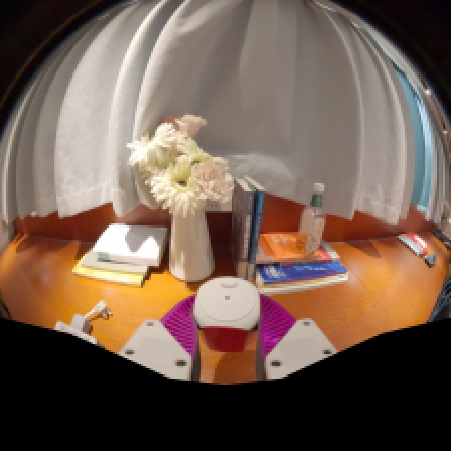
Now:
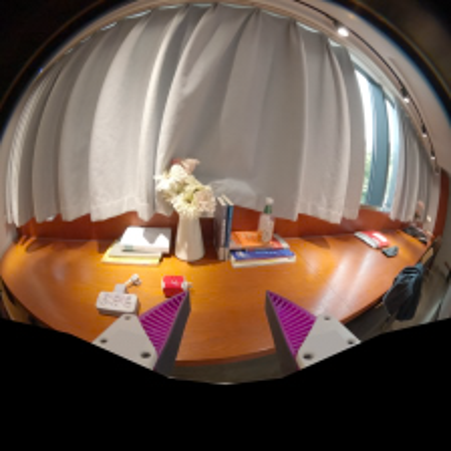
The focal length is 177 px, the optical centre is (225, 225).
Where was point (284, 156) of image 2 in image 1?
[335, 122]
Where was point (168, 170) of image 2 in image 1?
[151, 133]
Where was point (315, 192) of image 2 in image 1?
[369, 180]
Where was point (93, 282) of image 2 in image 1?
[60, 303]
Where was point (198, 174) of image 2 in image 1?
[204, 143]
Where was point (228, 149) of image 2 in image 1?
[252, 109]
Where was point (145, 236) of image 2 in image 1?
[128, 240]
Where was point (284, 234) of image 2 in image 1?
[329, 238]
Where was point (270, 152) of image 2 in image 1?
[314, 116]
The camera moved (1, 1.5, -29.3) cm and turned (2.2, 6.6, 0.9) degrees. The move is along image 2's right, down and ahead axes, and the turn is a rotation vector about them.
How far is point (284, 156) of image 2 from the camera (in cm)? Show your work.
Match in image 1: (335, 122)
Lens distortion: too large to triangulate
Depth by eye ≈ 70.9 cm
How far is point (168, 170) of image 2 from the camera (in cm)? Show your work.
Match in image 1: (151, 133)
Lens distortion: too large to triangulate
Depth by eye ≈ 60.9 cm
